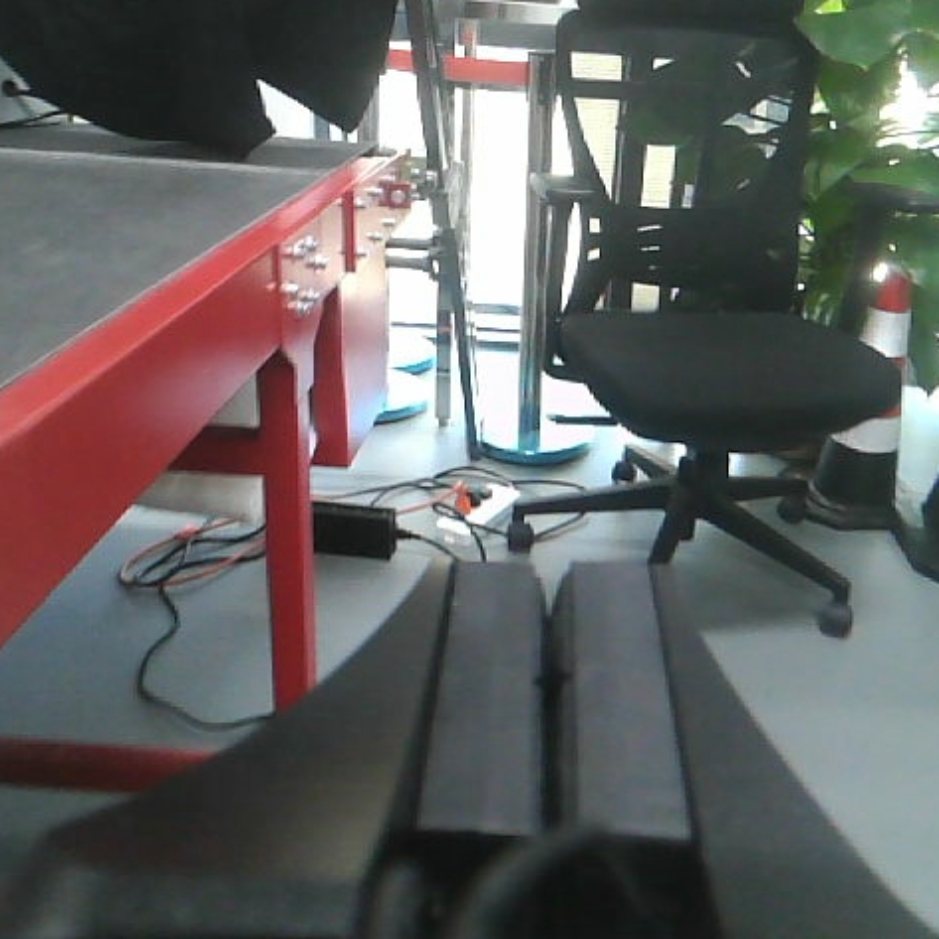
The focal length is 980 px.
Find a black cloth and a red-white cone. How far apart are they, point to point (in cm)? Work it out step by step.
Black cloth: at (161, 64), depth ≈ 113.9 cm
Red-white cone: at (854, 481), depth ≈ 203.7 cm
Offset across the image ≈ 122.6 cm
Depth offset = 203.7 - 113.9 = 89.8 cm
Straight-line distance = √(offset across the image² + depth offset²) = √(122.6² + 89.8²) = 152.0 cm
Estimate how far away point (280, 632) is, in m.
1.036
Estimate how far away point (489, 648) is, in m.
0.095
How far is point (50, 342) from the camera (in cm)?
56.9
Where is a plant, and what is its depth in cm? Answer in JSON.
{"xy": [876, 36], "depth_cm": 169.9}
